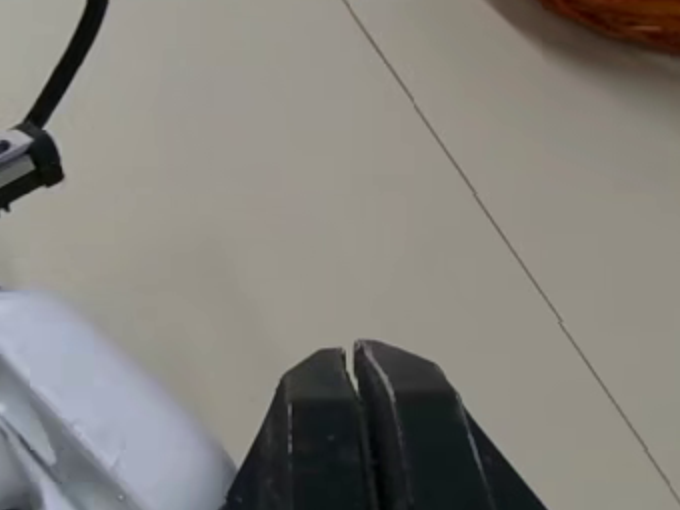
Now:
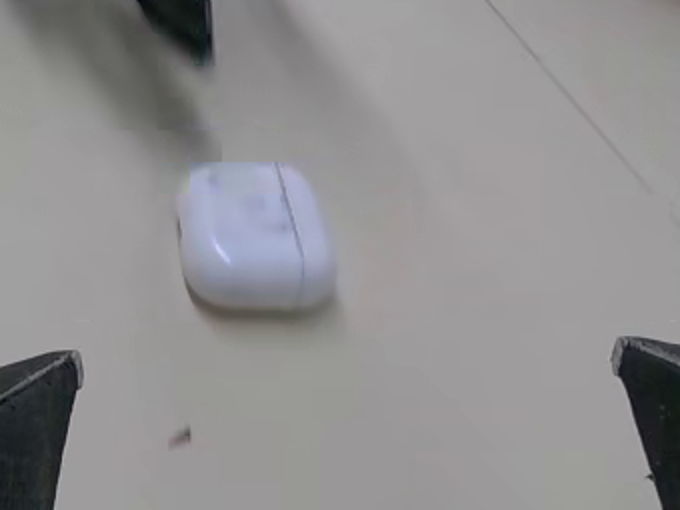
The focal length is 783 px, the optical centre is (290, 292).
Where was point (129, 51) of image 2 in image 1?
hidden
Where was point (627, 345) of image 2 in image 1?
on the gripper
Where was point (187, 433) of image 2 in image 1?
out of view
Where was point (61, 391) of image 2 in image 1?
on the gripper
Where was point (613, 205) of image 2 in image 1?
out of view
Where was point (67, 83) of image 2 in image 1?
out of view
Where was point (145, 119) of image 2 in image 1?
out of view
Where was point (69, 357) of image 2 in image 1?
on the gripper
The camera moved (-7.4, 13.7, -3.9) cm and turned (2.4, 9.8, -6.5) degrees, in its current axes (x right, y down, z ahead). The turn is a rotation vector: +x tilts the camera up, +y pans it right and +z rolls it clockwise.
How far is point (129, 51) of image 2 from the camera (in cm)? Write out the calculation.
In image 1: hidden, so can't triangulate
Estimated depth ~ 30.0 cm
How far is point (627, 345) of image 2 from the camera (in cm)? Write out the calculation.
In image 1: it moves with the camera, so can't triangulate
Estimated depth ~ 10.1 cm
